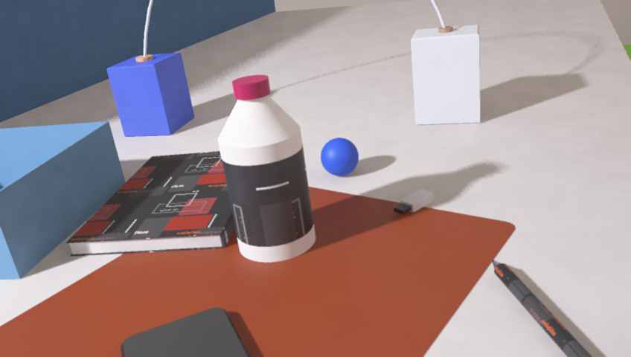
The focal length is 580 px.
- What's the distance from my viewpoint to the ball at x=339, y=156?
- Roughly 62.8 centimeters.
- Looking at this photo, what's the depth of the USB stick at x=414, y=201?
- Roughly 55.0 centimeters.
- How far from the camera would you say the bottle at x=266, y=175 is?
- Roughly 46.7 centimeters.
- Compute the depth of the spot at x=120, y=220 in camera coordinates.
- Roughly 57.8 centimeters.
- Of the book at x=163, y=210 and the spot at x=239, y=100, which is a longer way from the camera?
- The book at x=163, y=210.
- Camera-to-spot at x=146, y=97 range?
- Roughly 85.8 centimeters.
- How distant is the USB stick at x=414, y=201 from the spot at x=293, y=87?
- Roughly 55.9 centimeters.
